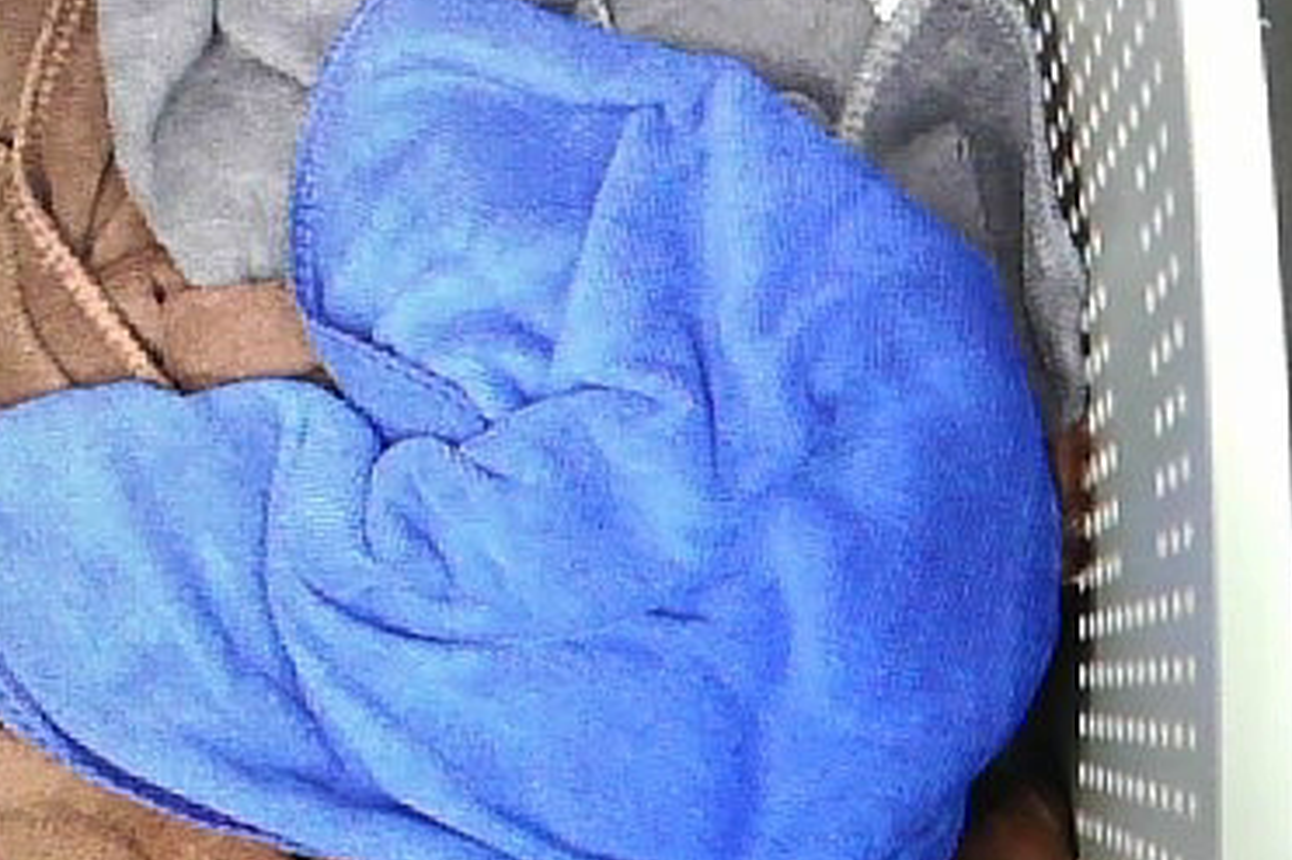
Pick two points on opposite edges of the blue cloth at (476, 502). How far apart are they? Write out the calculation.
True size ≈ 17.1 cm
Edge pixels: (304, 847), (699, 56)
Size in the image = √((699 - 304)² + (847 - 56)²) = 884 px
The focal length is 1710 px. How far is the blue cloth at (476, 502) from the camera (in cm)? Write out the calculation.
Distance from the camera = focal length · true size / size in the image = 1710 · 17.1 / 884 = 33.1 cm
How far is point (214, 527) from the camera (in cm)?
33.7
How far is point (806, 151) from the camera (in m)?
0.327
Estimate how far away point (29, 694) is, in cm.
33.3
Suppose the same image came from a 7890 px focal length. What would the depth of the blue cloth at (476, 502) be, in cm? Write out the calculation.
Distance from the camera = focal length · true size / size in the image = 7890 · 17.1 / 884 = 152.6 cm
